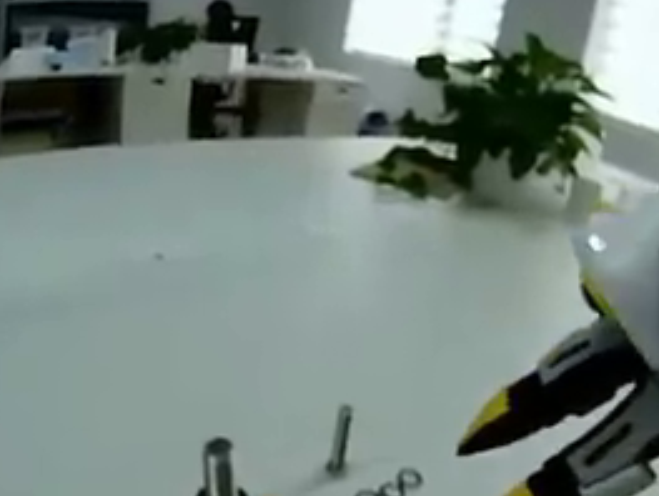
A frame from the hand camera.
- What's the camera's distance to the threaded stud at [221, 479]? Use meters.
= 0.282
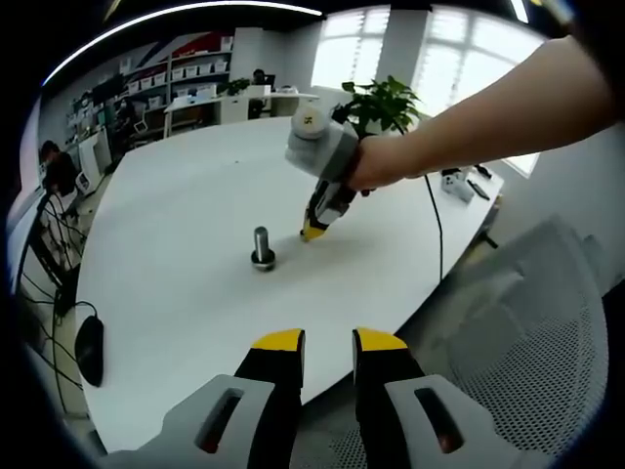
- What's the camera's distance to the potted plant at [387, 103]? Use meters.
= 0.762
